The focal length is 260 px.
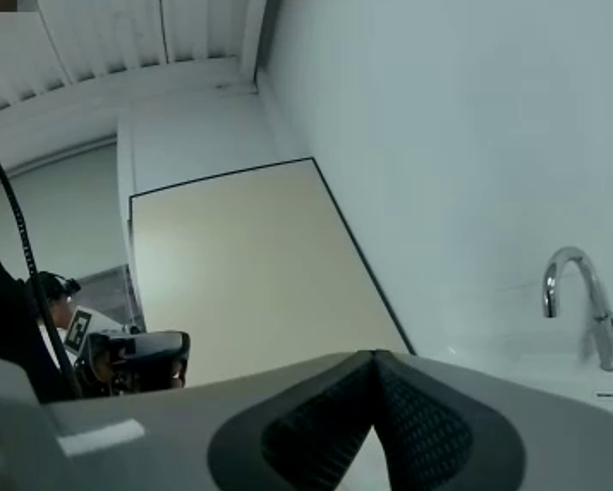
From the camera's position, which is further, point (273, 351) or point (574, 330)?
point (273, 351)

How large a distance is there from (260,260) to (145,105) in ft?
4.987

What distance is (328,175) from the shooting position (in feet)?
4.015

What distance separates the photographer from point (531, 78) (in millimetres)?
302

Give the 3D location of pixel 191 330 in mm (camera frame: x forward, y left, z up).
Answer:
(948, 428, -310)

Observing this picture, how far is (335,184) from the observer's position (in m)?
1.188

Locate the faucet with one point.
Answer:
(593, 303)

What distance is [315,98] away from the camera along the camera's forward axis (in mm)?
1154

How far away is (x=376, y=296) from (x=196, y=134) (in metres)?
1.533

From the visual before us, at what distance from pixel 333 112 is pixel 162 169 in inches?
45.56

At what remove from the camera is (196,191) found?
118.3 cm

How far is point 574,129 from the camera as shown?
0.865ft

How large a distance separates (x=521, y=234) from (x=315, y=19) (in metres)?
1.230

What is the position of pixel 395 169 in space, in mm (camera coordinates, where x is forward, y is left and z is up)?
(766, -277, 245)

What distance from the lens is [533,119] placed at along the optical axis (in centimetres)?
32.9

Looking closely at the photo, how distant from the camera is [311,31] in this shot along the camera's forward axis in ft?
3.333

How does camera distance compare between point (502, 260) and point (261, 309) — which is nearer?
point (502, 260)
